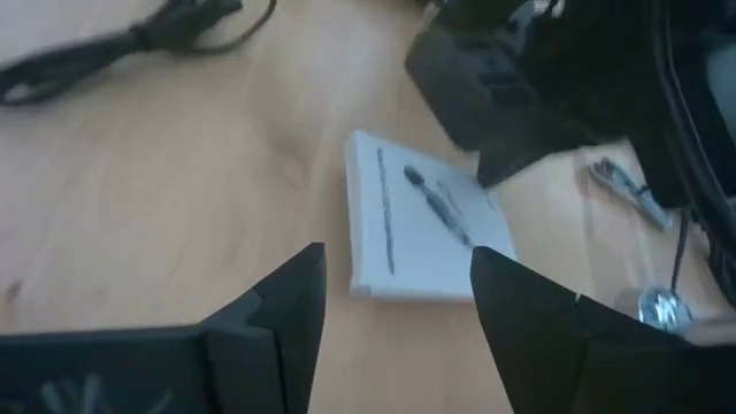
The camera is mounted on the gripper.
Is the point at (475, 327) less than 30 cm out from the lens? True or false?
true
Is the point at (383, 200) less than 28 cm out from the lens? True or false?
true
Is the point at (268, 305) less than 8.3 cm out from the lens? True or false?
true
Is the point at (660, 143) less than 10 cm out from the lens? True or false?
false
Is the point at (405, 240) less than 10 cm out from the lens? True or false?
false
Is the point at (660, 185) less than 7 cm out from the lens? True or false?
false
